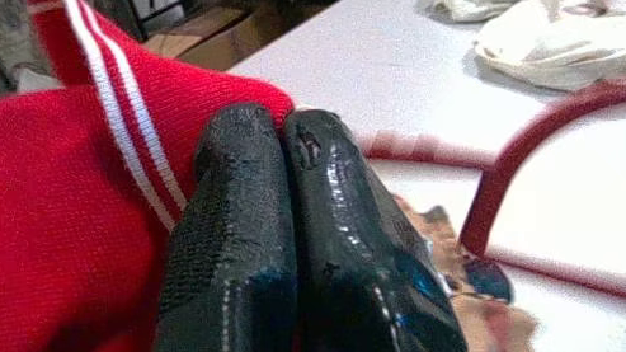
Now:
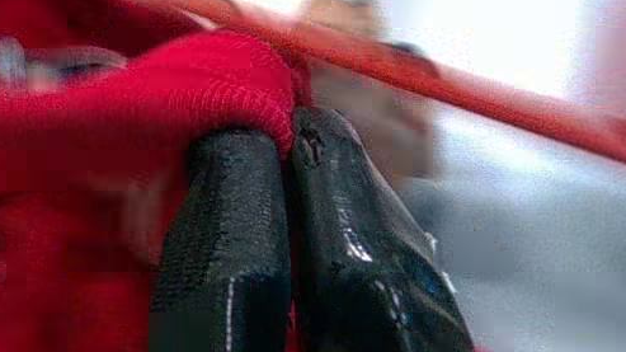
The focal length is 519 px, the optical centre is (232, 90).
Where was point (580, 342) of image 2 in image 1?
out of view
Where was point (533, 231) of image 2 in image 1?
out of view
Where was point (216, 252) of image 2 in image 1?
on the gripper
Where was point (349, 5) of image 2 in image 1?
[425, 218]
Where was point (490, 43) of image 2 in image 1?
[559, 260]
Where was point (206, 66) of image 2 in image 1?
moved
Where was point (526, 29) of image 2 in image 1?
[594, 248]
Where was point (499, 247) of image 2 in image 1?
out of view
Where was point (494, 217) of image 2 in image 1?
out of view
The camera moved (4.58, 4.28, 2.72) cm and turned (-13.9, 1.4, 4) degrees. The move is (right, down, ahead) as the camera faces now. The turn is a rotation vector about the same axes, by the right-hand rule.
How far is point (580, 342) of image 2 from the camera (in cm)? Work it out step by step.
In image 1: out of view, so can't triangulate
Depth by eye ≈ 20.0 cm
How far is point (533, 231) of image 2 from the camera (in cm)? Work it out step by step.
In image 1: out of view, so can't triangulate
Depth by eye ≈ 23.9 cm
